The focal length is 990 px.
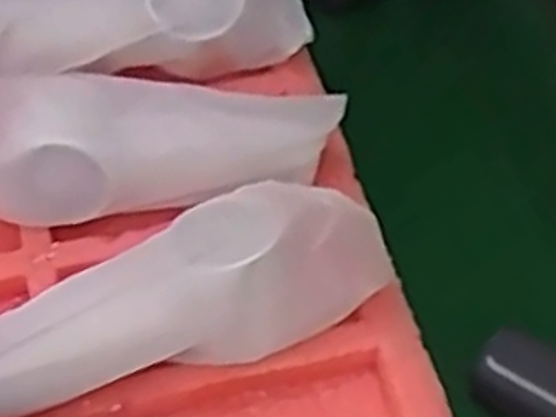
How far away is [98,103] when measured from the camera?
1.570ft

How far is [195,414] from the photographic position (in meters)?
0.459

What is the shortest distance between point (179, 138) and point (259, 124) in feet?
0.131

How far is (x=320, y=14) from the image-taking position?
65.7 centimetres

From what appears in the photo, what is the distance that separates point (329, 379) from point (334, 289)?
0.046m

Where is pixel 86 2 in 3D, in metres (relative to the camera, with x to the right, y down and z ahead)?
(-0.105, -0.113, 0.543)

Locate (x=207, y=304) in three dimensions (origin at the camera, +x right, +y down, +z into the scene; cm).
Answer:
(-3.0, 4.1, 42.0)

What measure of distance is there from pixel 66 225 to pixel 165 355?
0.364ft

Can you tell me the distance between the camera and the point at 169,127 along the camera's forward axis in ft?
1.581

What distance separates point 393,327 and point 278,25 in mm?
181

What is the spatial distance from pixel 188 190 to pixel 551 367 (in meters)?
0.195

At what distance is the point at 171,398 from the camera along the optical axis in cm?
44.7

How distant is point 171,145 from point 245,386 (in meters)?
0.121

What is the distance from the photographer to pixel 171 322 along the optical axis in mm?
413

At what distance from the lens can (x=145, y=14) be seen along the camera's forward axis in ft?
1.736

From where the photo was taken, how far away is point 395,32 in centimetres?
68.7

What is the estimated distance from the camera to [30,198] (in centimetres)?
47.8

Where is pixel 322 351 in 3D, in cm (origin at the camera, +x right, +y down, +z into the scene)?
(2.0, 6.6, 45.9)
